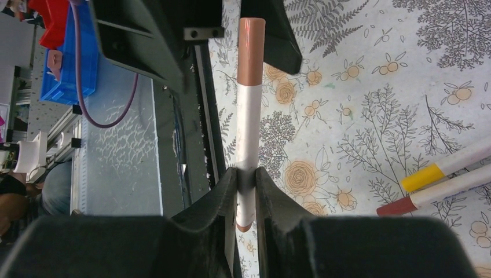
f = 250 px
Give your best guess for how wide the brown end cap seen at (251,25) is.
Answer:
12 mm.
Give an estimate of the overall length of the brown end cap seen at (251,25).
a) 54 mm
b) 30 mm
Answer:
b)
